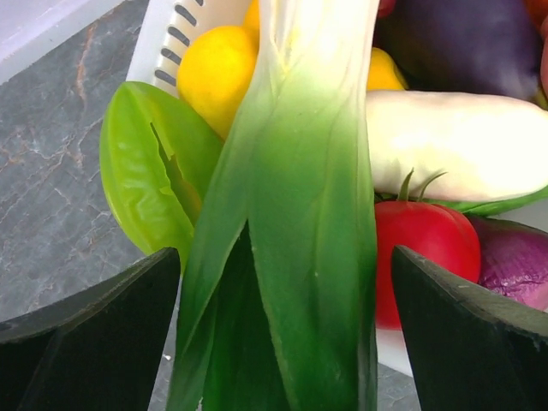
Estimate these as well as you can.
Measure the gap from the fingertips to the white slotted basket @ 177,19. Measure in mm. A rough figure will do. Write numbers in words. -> one hundred thirty-eight millimetres
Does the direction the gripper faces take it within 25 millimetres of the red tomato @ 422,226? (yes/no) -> no
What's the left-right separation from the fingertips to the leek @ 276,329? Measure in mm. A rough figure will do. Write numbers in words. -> two millimetres left
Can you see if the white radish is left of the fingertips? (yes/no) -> no
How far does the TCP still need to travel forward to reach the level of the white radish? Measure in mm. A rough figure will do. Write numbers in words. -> fifty-four millimetres
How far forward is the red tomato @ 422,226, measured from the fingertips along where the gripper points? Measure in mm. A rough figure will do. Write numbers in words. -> eighteen millimetres
